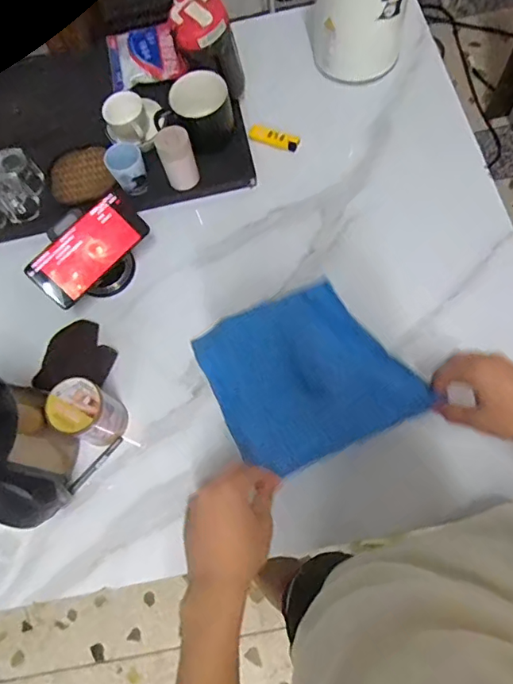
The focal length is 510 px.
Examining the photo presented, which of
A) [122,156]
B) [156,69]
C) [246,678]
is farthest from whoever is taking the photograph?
[246,678]

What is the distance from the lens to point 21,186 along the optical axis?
0.78 m

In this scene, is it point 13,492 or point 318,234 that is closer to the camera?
point 13,492

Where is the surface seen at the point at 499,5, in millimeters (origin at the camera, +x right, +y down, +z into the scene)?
(848, -1175, 1772)

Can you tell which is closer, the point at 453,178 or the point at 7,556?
the point at 7,556

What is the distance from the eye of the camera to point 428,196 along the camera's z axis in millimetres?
804

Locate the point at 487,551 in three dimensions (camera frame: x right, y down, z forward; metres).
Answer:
(0.208, 0.189, 0.456)

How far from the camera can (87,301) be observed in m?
0.76

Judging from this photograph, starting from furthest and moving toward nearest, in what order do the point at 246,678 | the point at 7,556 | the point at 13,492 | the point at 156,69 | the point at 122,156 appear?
the point at 246,678 → the point at 156,69 → the point at 122,156 → the point at 7,556 → the point at 13,492

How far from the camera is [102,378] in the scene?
0.71m

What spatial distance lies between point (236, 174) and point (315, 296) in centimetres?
26.1

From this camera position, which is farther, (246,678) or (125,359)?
(246,678)

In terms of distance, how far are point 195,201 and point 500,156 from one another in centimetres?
125.6

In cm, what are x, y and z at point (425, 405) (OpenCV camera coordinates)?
(17.9, 6.8, 53.8)

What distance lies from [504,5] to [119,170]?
5.724 feet

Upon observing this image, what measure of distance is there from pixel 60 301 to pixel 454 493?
56.9cm

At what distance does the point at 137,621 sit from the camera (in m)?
1.26

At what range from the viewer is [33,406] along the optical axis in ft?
1.96

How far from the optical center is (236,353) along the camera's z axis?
25.36 inches

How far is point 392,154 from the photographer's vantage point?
0.83 metres

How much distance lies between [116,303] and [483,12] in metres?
1.82

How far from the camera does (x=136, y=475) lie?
2.238 ft

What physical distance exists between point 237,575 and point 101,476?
0.33 metres
